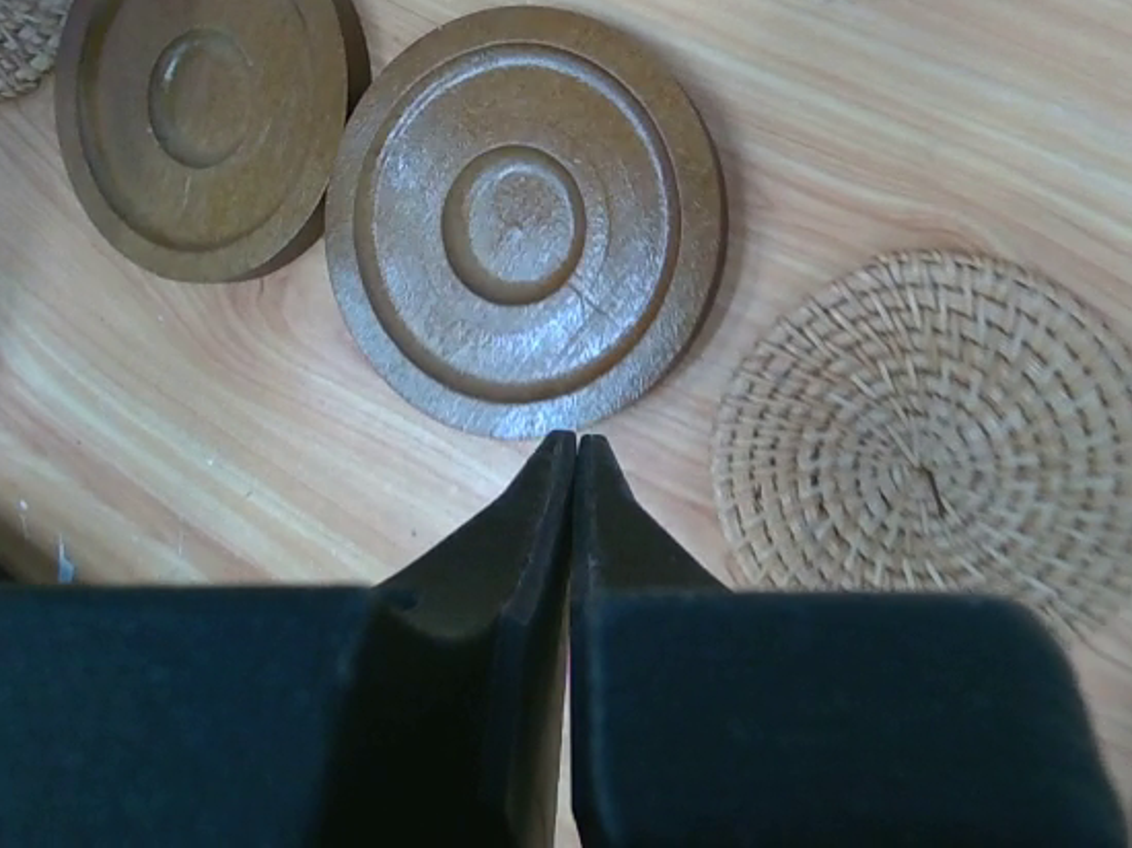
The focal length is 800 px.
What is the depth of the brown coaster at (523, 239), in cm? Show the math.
True span ≈ 10.8 cm
Edges: (525, 9), (525, 437)
Span in pixels = 437 - 9 = 428 px
Depth = focal length * true span / span in pixels = 800 * 10.8 / 428 = 20.2 cm
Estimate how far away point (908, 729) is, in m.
0.031
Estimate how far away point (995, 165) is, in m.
0.177
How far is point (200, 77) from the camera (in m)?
0.236
